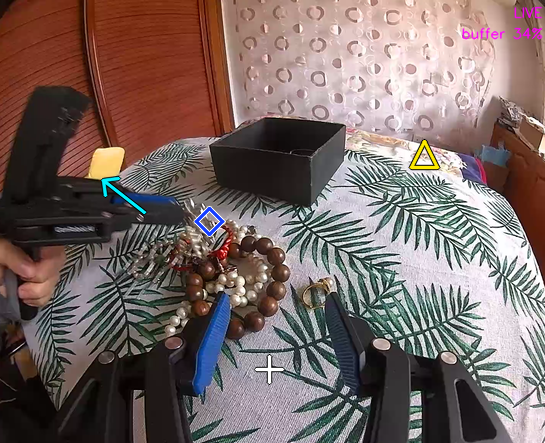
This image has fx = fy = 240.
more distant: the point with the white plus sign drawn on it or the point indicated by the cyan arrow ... point indicated by the cyan arrow
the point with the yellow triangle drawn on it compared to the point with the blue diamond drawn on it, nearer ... point with the blue diamond drawn on it
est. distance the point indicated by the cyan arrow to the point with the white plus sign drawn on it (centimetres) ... 21.5
